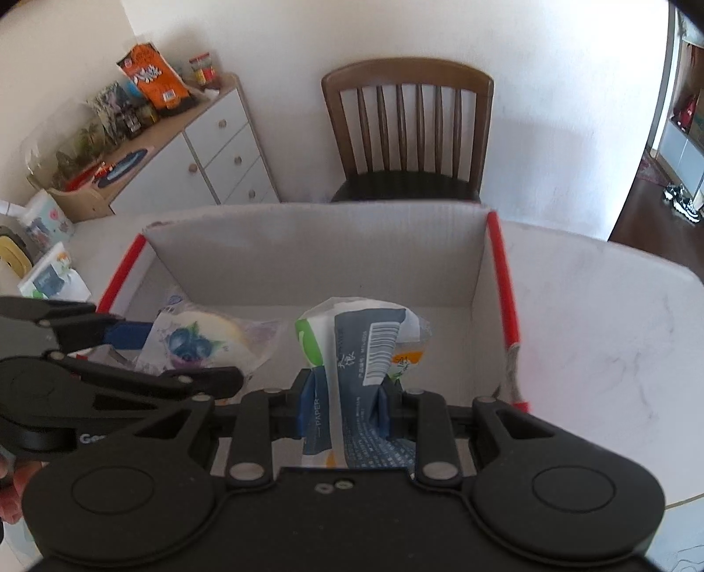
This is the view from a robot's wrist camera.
**Question:** Pixel x=313, y=21 — depth, in mm?
**Answer:** around 634 mm

**Question:** What's nearer the camera in this picture, pixel x=269, y=106 or the white desk at x=594, y=308?
**Answer:** the white desk at x=594, y=308

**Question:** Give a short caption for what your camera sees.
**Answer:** Gripper holding a packet over an open box

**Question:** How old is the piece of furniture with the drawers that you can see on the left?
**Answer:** I can't tell its age from the photo.

**Question:** I'm checking: pixel x=289, y=423 further than 50 mm from the camera? Yes or no?
**Answer:** yes

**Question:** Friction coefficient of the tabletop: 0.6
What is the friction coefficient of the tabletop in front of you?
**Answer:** 0.6

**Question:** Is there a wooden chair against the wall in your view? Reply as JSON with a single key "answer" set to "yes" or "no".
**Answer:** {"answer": "yes"}

